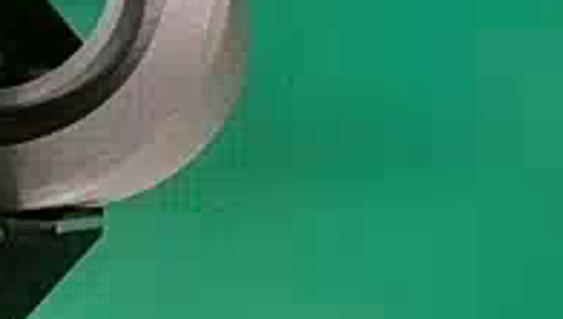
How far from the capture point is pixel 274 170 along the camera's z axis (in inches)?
12.29

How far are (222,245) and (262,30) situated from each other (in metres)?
0.112

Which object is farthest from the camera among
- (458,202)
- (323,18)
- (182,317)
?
(458,202)

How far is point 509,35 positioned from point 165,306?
232mm

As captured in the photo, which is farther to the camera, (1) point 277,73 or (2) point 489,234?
(2) point 489,234

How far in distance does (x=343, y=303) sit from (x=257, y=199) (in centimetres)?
9.8

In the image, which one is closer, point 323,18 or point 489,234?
point 323,18

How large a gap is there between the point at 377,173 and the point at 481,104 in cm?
7.2

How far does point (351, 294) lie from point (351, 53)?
150 mm

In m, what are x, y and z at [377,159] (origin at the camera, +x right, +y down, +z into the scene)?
(0.053, 0.000, 0.333)

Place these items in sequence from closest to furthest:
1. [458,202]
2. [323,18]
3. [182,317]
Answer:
[323,18] → [182,317] → [458,202]

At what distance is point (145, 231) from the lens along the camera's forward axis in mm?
301

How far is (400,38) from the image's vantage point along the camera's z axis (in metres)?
0.305

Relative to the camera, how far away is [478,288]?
1.347 feet

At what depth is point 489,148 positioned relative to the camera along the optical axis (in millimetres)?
358

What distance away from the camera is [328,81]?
30.1cm

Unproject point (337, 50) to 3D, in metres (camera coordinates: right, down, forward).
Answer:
(0.027, -0.052, 0.296)

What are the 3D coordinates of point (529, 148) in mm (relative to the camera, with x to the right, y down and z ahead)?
(155, -7, 371)

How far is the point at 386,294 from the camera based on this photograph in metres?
0.380

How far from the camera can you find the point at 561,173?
0.391 meters

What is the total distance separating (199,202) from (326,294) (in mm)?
104

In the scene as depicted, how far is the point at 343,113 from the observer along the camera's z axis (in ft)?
1.024
